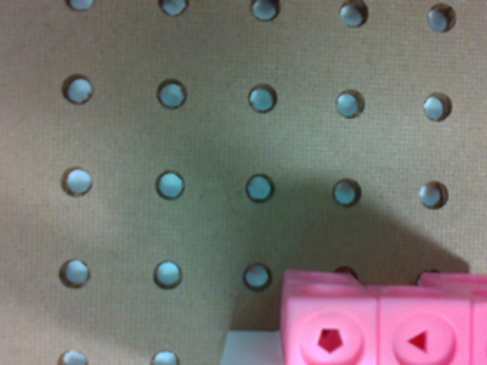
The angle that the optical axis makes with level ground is 88 deg.
